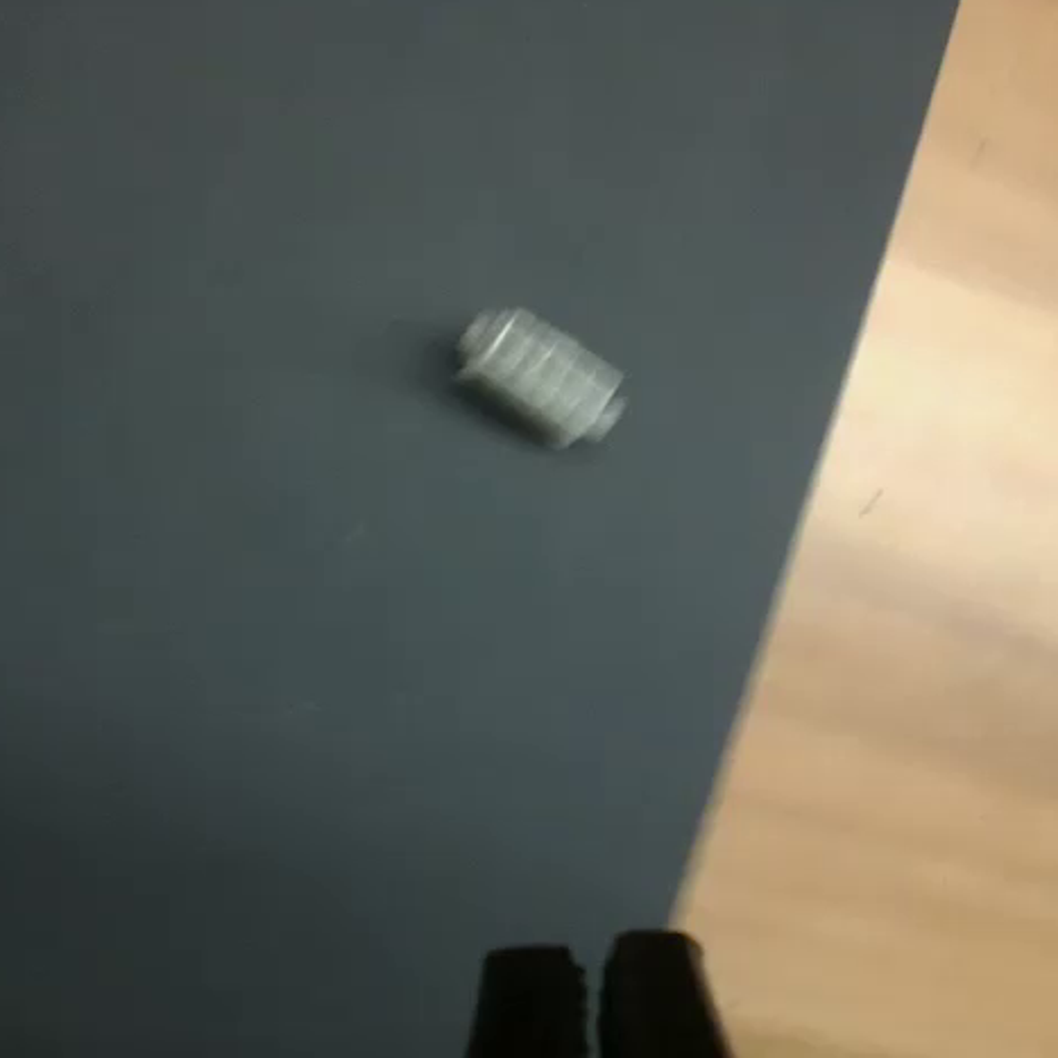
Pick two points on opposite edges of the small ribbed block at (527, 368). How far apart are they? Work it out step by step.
True size ≈ 3.3 cm
Edge pixels: (467, 325), (611, 427)
Size in pixels = √((611 - 467)² + (427 - 325)²) = 176 px
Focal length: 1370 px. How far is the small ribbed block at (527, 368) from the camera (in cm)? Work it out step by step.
Depth = focal length × true size / size in pixels = 1370 × 3.3 / 176 = 25.7 cm
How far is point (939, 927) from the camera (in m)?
0.285
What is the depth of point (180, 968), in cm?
25.2
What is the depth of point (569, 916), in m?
0.268
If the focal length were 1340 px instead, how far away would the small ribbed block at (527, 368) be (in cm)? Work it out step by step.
Depth = focal length × true size / size in pixels = 1340 × 3.3 / 176 = 25.1 cm
